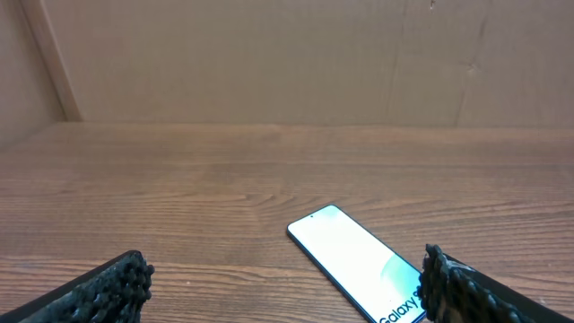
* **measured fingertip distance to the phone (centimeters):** 22
